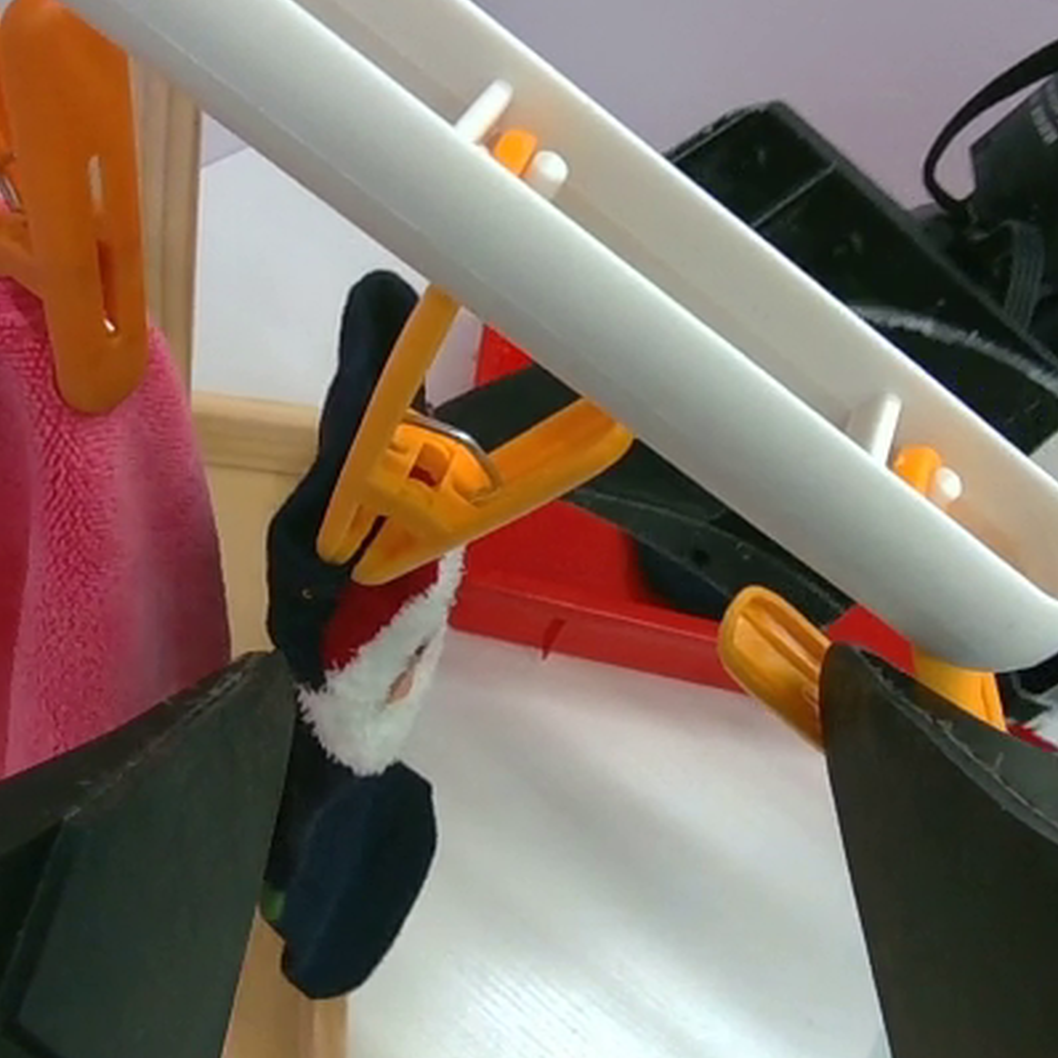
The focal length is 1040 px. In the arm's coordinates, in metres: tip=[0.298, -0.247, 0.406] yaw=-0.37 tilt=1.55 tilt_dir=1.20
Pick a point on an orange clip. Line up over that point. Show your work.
Orange clip: at (14, 102)
Going straight down, the gripper lands at: (551, 674)
Error right in the image ≈ -0.078 m
Error up in the image ≈ 0.035 m
Image right, in the arm's axes = (cos(yaw), sin(yaw)) = (cos(-0.37), sin(-0.37)) = (0.932, -0.362)
Image up, in the arm's axes = (-sin(yaw), cos(yaw)) = (0.362, 0.932)
Move = error right × image right + error up × image up = -0.078 × (0.932, -0.362) + 0.035 × (0.362, 0.932) = (-0.060, 0.061) m
New position = tip + move = (0.298, -0.247) + (-0.060, 0.061) = (0.238, -0.186) m
Length of the move = √((-0.060)² + 0.061²) = 0.086 m
Lined up before moving (within 0.02 m)? 0.086 ≥ 0.02, so no
